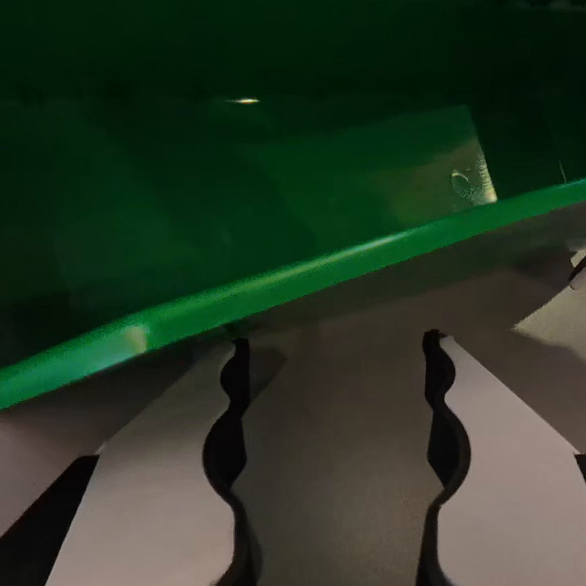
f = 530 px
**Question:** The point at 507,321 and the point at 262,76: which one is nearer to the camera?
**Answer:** The point at 262,76

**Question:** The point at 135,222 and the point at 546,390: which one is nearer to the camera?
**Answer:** The point at 135,222

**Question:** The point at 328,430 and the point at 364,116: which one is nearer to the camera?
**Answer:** The point at 328,430

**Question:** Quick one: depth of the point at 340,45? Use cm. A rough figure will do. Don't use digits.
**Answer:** Eighteen centimetres

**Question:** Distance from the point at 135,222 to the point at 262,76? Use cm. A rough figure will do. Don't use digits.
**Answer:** Six centimetres

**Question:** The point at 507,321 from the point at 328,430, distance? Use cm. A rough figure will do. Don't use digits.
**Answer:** Ten centimetres

